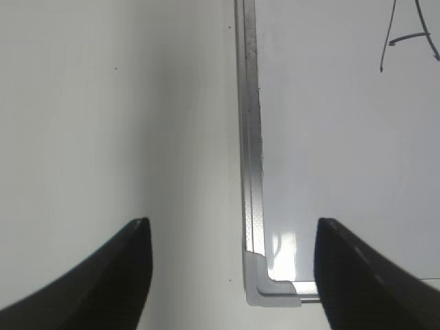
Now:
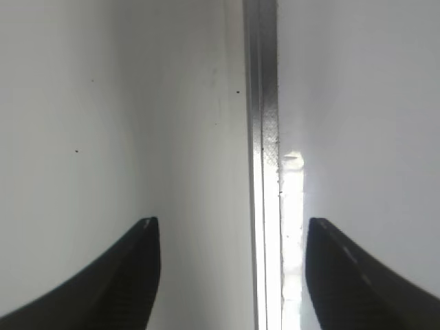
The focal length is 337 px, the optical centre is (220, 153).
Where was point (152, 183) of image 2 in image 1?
[171, 88]
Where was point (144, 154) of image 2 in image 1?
[166, 68]
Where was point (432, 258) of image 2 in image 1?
[370, 138]
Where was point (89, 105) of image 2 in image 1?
[133, 36]
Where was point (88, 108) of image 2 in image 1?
[132, 38]
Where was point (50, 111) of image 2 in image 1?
[107, 39]
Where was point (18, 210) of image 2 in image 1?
[74, 108]
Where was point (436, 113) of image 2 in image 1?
[356, 37]
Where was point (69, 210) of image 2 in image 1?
[111, 108]
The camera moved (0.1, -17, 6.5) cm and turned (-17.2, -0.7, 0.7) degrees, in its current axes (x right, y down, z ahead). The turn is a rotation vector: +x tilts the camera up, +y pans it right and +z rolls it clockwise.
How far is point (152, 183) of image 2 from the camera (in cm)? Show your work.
Same point in image 1: (171, 88)
Lens distortion: small
Without the rotation = (171, 88) rotated by (17.2, 0.7, -0.7) degrees = (168, -26)
Parallax in y = -26 − 183 = -209 px
Pixels from centre = -26 − 153 = -179 px
Depth = (focal length × move down − pixels from centre × move ahead) ÷ parallax = (337 × (-17) − (-179) × 6.5) ÷ (-209) = (-5729 − (-1163.5)) ÷ (-209) = -4565.5 ÷ (-209) = 21.8 cm
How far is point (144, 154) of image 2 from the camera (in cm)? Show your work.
Same point in image 1: (166, 68)
Lens distortion: small
Without the rotation = (166, 68) rotated by (17.2, 0.7, -0.7) degrees = (161, -51)
Parallax in y = -51 − 154 = -205 px
Pixels from centre = -51 − 153 = -204 px
Depth = (focal length × move down − pixels from centre × move ahead) ÷ parallax = (337 × (-17) − (-204) × 6.5) ÷ (-205) = (-5729 − (-1326)) ÷ (-205) = -4403 ÷ (-205) = 21.5 cm
